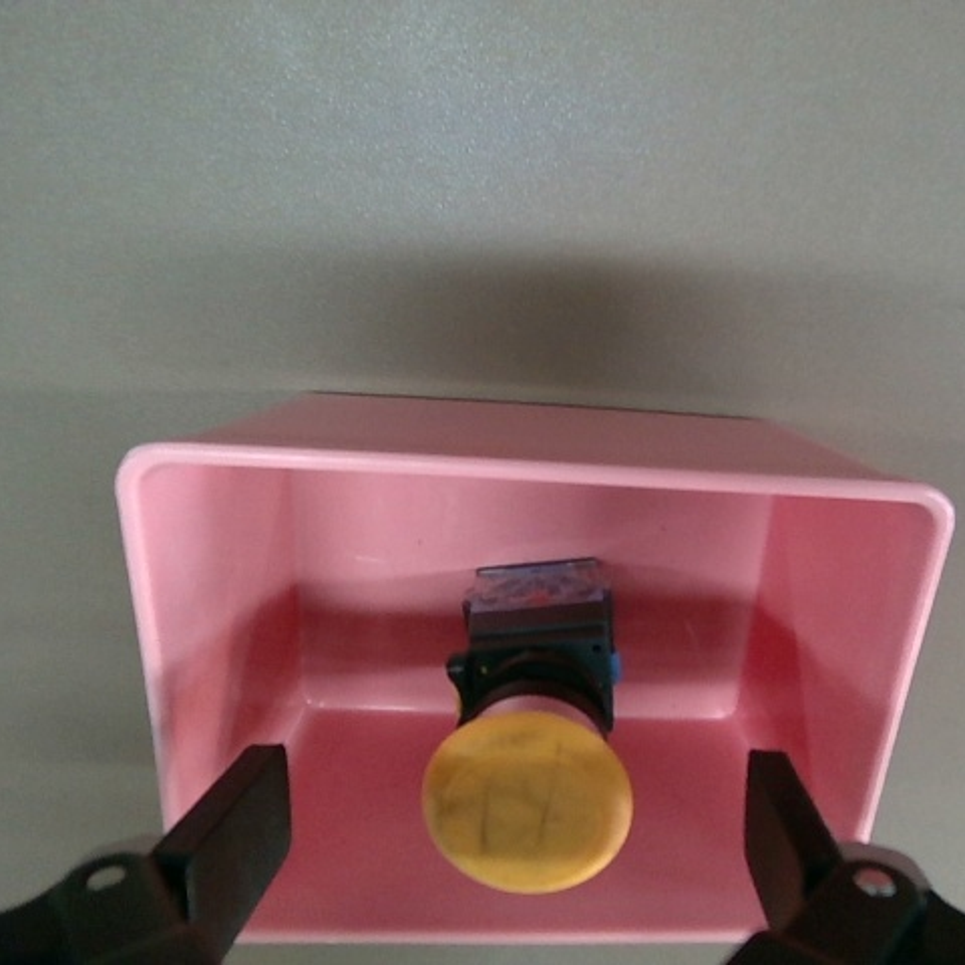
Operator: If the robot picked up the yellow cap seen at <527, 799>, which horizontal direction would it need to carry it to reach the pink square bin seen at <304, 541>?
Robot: left
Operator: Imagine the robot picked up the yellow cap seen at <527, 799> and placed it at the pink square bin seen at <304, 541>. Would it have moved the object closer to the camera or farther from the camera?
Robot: farther
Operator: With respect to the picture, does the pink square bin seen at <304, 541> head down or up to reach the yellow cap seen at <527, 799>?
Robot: down
